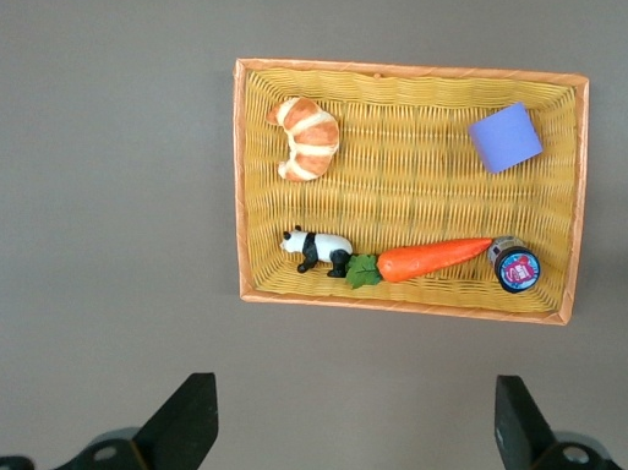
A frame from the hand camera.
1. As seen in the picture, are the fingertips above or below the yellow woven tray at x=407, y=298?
The fingertips appear below the yellow woven tray at x=407, y=298 in the picture.
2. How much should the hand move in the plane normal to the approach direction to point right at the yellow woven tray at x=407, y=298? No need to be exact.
The gripper should go 4 cm right and 6 cm down.
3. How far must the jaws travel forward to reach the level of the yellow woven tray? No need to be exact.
41 cm along the approach axis.
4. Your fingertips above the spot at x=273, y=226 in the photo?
No.
